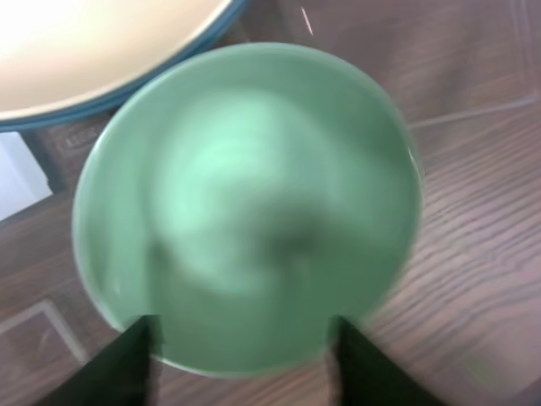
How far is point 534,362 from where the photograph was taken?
290mm

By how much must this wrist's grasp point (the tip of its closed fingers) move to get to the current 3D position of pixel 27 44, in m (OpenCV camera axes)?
(-0.086, -0.095, 0.038)

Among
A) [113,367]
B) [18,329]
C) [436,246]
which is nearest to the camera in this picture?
[113,367]

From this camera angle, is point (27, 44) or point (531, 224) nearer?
point (27, 44)

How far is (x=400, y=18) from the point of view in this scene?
0.205 meters

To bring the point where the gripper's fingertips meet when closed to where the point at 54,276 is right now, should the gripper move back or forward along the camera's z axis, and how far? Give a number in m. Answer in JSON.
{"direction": "forward", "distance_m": 0.065}

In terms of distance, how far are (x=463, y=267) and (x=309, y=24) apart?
183 mm

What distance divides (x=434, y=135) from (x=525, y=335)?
175 mm

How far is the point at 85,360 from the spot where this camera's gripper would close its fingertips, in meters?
0.119

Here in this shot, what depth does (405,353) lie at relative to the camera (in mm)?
242

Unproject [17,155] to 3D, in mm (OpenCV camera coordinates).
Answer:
(-108, -20, 148)

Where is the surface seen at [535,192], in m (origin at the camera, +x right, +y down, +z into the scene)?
(0.183, -0.007, 0.263)

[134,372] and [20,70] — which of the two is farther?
[20,70]

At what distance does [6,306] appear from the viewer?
15.5cm

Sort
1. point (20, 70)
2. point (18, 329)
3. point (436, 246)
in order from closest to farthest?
point (20, 70) → point (18, 329) → point (436, 246)

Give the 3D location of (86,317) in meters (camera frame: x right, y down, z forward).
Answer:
(-0.088, 0.054, 0.167)

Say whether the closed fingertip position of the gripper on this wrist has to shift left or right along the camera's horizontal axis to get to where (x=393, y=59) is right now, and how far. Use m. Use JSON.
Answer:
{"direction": "right", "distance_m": 0.075}

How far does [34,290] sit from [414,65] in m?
0.229

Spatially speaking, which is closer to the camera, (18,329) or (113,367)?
(113,367)

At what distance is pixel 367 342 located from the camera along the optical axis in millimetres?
78

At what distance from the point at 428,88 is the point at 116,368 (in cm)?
21.8

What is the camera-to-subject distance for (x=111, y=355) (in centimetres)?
6.9

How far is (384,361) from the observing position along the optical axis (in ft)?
0.225

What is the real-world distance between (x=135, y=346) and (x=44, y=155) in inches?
4.55

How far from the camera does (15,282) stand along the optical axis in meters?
0.155

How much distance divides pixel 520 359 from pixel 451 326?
79mm

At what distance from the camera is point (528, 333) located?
282 millimetres
